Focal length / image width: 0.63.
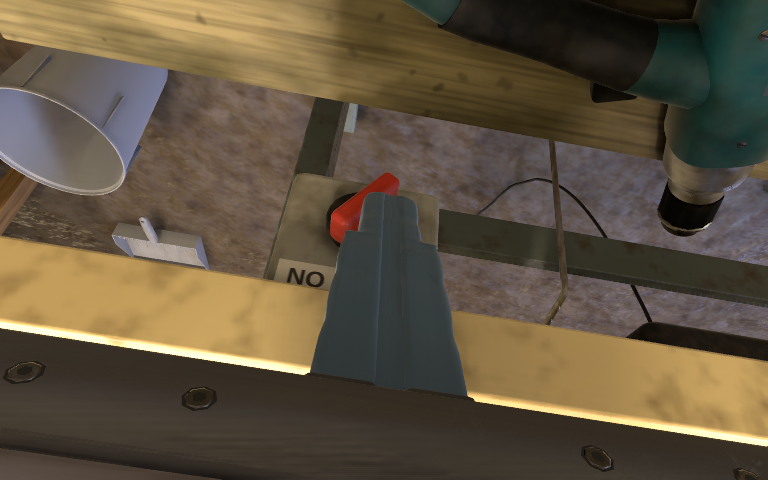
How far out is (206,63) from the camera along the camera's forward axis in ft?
1.198

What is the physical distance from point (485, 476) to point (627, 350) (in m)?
0.168

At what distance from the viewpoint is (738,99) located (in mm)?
273

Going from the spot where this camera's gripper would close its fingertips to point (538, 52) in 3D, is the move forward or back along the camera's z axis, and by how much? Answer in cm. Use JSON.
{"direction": "forward", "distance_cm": 7.1}

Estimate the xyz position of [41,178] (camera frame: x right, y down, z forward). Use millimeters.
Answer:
(-633, -114, 912)

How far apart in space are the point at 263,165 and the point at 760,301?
3.286 ft

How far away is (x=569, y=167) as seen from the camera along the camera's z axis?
1.108 m

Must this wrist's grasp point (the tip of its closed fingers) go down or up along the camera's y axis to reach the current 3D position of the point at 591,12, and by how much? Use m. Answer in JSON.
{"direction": "up", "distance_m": 0.116}

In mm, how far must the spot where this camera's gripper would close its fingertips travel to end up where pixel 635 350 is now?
119

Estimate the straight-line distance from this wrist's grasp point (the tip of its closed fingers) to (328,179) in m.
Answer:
0.065

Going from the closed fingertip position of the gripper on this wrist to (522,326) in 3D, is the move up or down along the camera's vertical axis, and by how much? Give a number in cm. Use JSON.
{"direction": "down", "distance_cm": 4.5}

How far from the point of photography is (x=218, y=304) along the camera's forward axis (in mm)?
194

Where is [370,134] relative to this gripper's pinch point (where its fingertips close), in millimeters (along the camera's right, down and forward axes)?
(-31, -225, 882)

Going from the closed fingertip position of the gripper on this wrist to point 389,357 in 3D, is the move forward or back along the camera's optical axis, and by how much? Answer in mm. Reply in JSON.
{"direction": "back", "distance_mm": 104}

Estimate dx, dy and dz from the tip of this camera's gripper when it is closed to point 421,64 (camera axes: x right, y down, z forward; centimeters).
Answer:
(2.5, -11.6, 13.9)

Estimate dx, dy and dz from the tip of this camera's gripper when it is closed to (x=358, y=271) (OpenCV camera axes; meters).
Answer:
(-0.008, 0.017, -0.072)

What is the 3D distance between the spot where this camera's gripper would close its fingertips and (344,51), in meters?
0.187

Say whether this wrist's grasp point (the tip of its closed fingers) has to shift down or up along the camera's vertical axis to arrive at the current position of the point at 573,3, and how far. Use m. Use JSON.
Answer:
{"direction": "up", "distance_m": 0.120}

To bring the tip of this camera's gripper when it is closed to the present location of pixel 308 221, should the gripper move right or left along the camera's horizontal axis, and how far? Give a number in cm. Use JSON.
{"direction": "left", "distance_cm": 3.8}

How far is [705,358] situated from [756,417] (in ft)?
0.089
